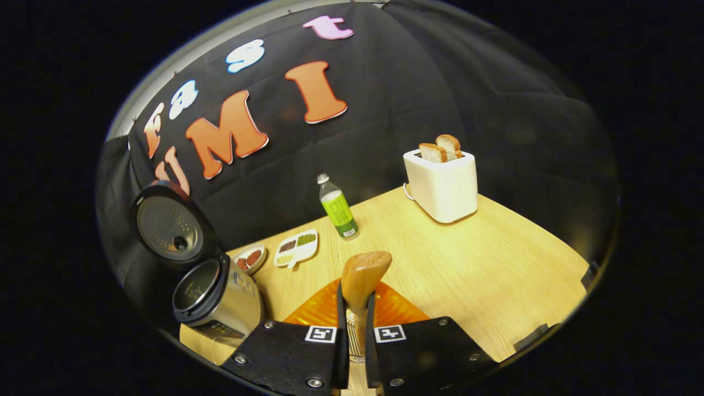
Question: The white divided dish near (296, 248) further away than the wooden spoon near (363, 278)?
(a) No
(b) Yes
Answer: b

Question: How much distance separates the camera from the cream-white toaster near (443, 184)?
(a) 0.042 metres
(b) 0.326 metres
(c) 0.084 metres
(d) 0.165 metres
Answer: b

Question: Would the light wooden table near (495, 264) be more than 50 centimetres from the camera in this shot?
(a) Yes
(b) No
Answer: b

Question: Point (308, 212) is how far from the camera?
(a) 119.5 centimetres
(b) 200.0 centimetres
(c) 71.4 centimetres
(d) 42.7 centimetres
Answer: c

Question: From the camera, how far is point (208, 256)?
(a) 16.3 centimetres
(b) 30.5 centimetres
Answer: b

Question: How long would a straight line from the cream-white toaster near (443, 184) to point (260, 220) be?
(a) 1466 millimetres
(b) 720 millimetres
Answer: b

